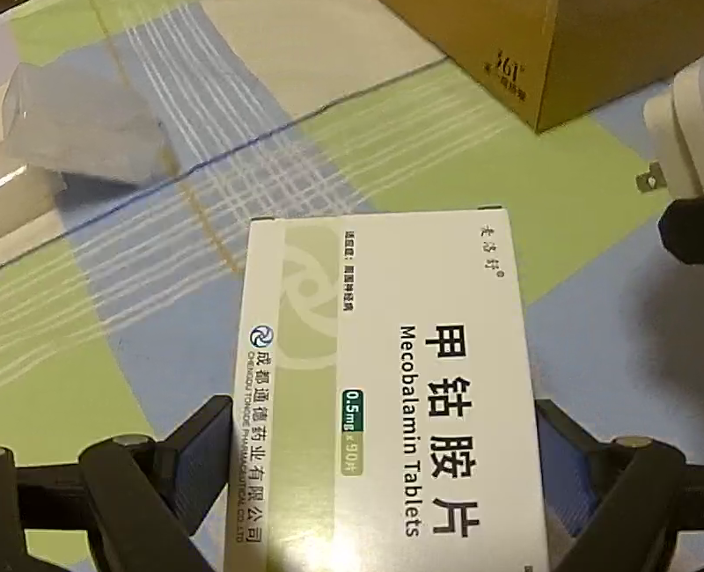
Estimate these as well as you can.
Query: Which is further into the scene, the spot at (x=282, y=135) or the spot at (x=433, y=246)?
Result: The spot at (x=282, y=135).
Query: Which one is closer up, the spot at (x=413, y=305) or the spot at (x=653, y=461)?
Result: The spot at (x=653, y=461).
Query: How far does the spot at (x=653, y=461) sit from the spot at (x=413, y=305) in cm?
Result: 7.4 centimetres.
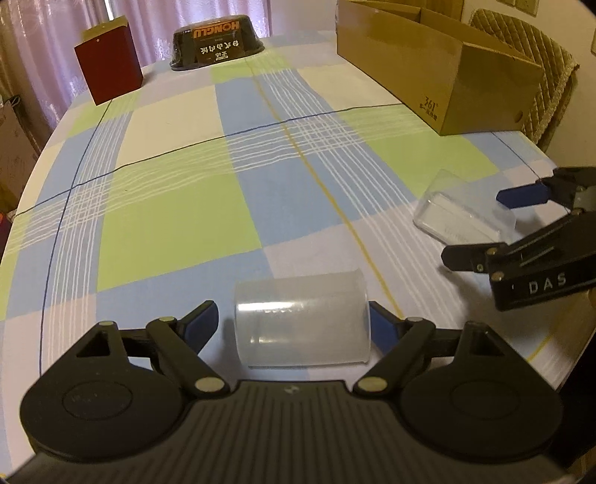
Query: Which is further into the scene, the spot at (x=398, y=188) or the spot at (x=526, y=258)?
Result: The spot at (x=398, y=188).
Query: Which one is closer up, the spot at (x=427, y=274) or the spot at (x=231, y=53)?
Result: The spot at (x=427, y=274).
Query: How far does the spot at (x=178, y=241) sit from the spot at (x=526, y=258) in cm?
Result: 23.7 centimetres.
